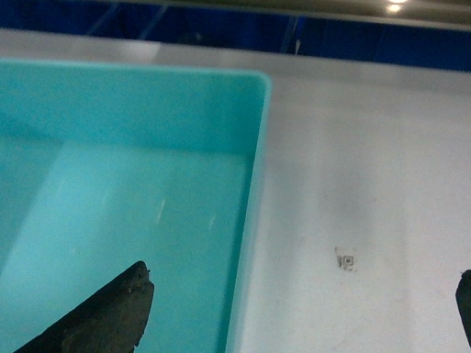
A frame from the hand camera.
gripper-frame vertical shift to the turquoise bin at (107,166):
0.09 m down.
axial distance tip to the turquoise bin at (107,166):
0.24 m.
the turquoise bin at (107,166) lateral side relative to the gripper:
Left.
